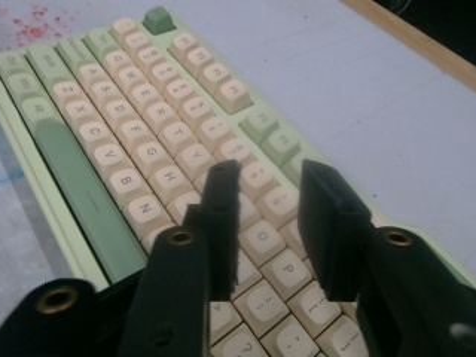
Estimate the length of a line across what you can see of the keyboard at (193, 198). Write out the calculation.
True span ≈ 13.6 cm
Endpoints: (66, 259), (308, 143)
Span in pixels = √((308 - 66)² + (259 - 143)²) = 268 px
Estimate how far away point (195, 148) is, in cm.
17.6
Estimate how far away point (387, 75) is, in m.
0.312
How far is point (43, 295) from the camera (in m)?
0.058
